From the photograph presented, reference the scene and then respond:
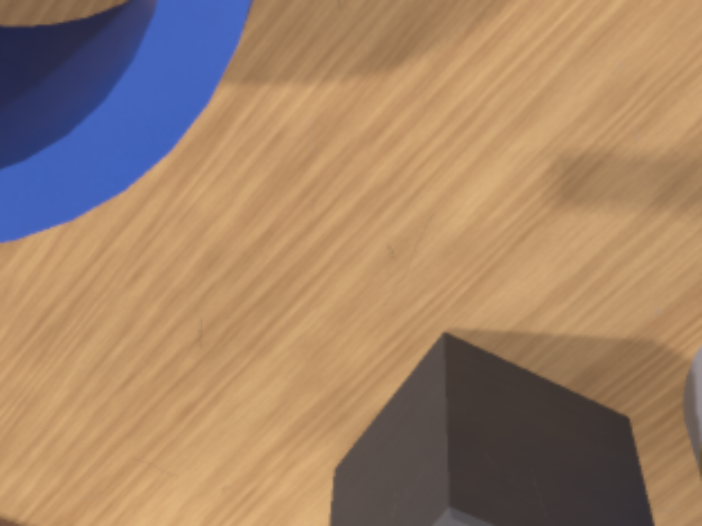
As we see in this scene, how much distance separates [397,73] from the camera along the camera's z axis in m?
0.17

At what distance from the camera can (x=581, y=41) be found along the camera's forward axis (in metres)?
0.16

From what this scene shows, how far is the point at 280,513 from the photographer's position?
0.763 feet

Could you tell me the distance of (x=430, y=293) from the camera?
0.19 m

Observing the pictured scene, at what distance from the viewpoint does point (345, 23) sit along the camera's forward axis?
0.533ft

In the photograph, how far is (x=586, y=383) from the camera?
0.21m
